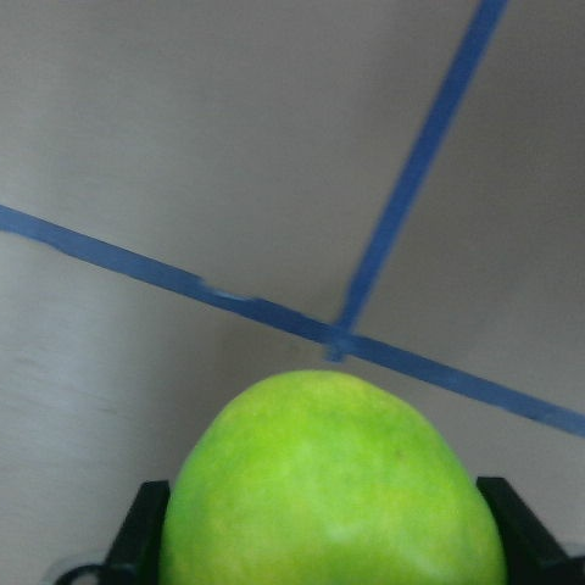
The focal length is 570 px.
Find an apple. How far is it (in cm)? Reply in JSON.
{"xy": [317, 482], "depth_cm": 12.2}
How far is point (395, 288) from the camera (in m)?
0.237
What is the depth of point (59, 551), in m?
0.262
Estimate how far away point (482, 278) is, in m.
0.237
